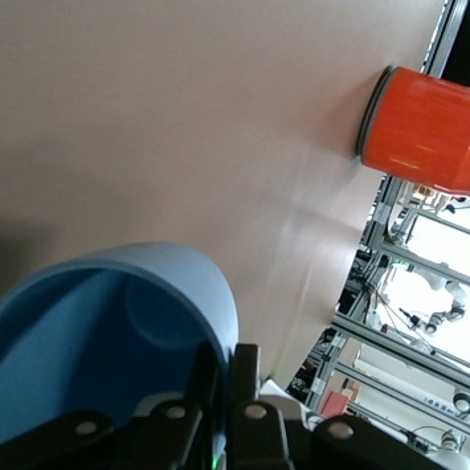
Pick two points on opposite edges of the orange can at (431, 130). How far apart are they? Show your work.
Physical size ≈ 16.5 cm
Edge pixels: (415, 181), (447, 83)
Size in the image = √((447 - 415)² + (181 - 83)²) = 103 px
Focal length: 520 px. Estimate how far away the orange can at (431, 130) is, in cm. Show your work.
Distance = focal length × physical size / size in the image = 520 × 16.5 / 103 = 83.3 cm
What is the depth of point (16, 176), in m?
0.213
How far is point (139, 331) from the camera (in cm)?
23.6
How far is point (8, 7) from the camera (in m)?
0.180
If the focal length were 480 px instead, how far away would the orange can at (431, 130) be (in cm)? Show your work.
Distance = focal length × physical size / size in the image = 480 × 16.5 / 103 = 76.9 cm
